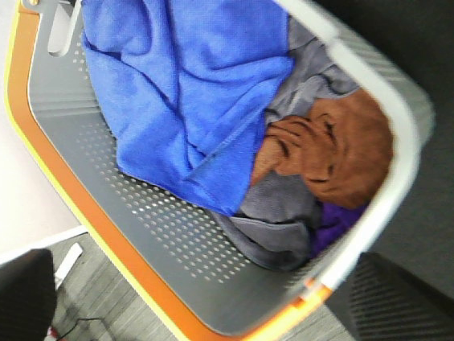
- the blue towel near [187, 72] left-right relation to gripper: Left
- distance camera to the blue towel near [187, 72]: 426 mm
